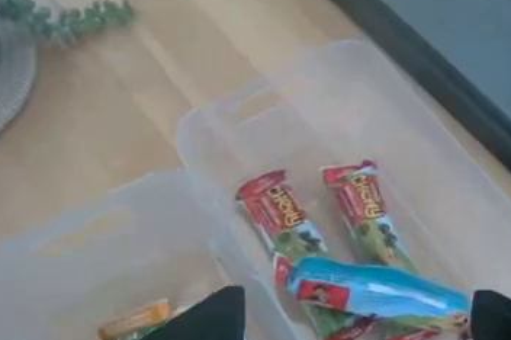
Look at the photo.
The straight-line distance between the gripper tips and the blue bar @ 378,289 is 17.0 cm.
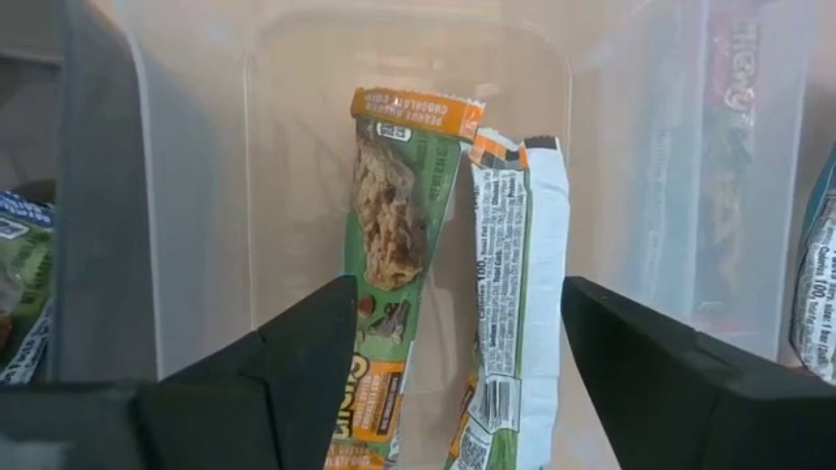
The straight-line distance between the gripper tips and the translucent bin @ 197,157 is 10.4 cm.
